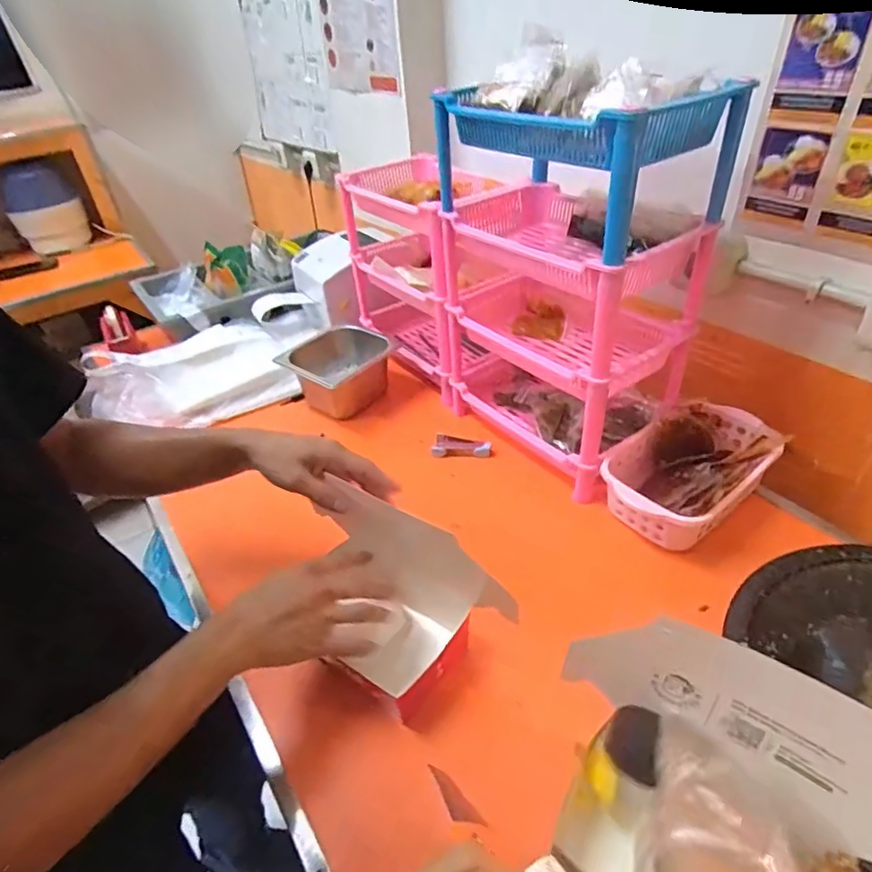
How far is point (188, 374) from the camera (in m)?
1.00
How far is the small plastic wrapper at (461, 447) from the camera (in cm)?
86.2
